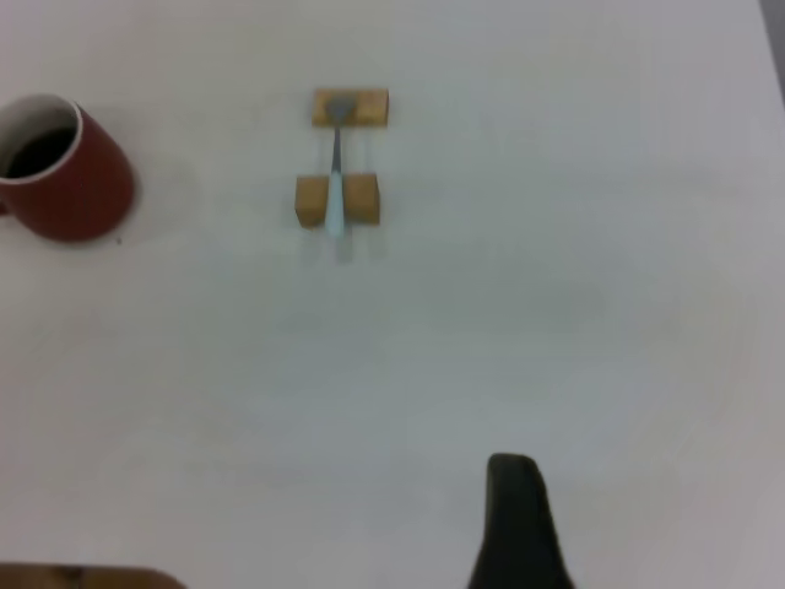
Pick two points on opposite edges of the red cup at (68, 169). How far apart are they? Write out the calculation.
Real span ≈ 10.1 cm
Edges: (68, 100), (68, 241)
Span in pixels = 241 − 100 = 141 px
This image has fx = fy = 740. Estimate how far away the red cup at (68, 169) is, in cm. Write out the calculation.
Depth = focal length × real span ÷ span in pixels = 740 × 10.1 ÷ 141 = 53.0 cm
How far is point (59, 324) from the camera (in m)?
0.539
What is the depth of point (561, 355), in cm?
51.0
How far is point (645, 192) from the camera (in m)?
0.557
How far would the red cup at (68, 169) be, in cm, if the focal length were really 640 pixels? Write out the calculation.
Depth = focal length × real span ÷ span in pixels = 640 × 10.1 ÷ 141 = 45.8 cm
